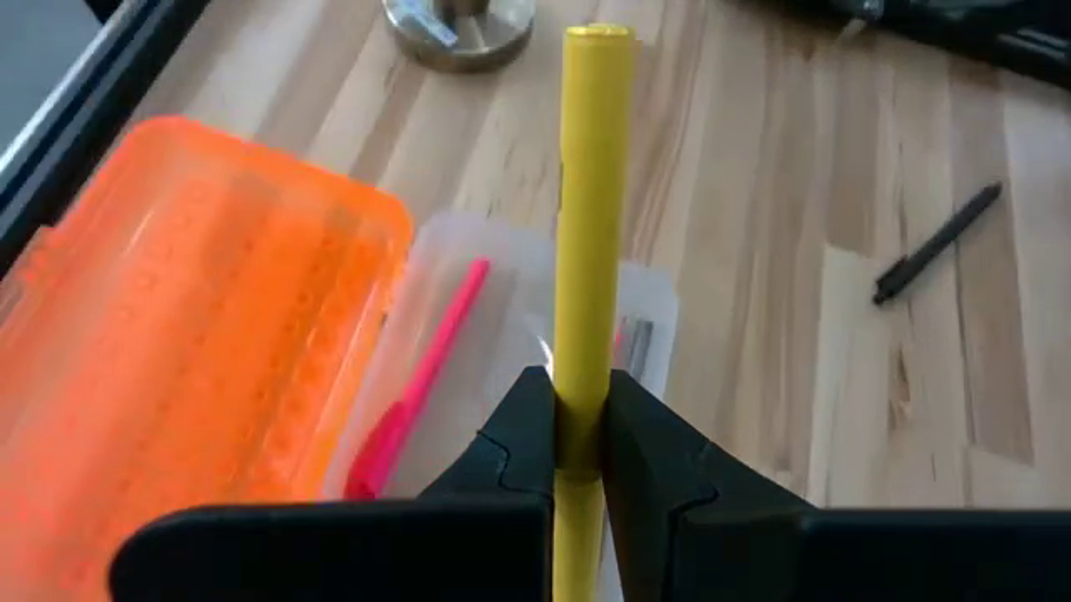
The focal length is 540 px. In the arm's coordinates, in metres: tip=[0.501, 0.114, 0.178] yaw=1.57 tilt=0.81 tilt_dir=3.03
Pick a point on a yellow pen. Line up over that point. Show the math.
Yellow pen: at (589, 218)
Spot straight below the gripper: (589, 400)
Error right in the picture ≈ -0.007 m
Error up in the picture ≈ 0.015 m
Picture right, in the arm's axes = (cos(yaw), sin(yaw)) = (cos(1.57), sin(1.57)) = (0.001, 1.000)
Picture up, in the arm's axes = (-sin(yaw), cos(yaw)) = (-1.000, 0.001)
Move = error right * picture right + error up * picture up = -0.007 * (0.001, 1.000) + 0.015 * (-1.000, 0.001) = (-0.015, -0.007) m
New position = tip + move = (0.501, 0.114) + (-0.015, -0.007) = (0.486, 0.107) m
Distance to move = sqrt((-0.015)^2 + (-0.007)^2) = 0.017 m
Lined up before moving (within 0.02 m)? 0.017 < 0.02, so yes
